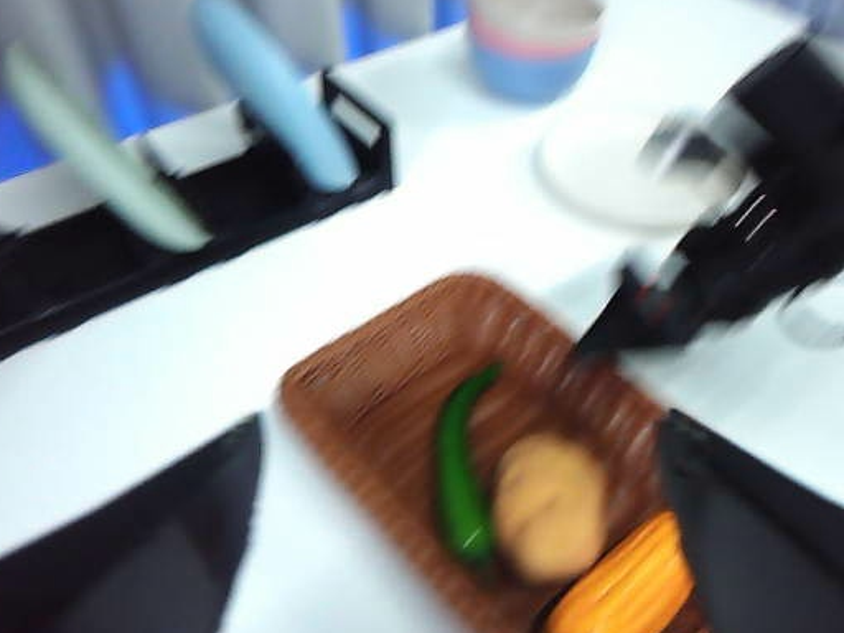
A curtain drawn sideways across the camera's view hides the glossy green cucumber sooner than the ridged orange-yellow corn. Was it drawn from the right or left?
=> left
With columns numbered from the left edge, is the column shift that would bring the tan-brown potato to the centre negative or positive?
=> negative
Splitting the image down the middle and listing items per half, on which half's list, left or right, does the tan-brown potato not appear?
=> left
If crop_x is updated from the ridged orange-yellow corn's center x to the glossy green cucumber's center x, does the crop move toward the right or left?
=> left
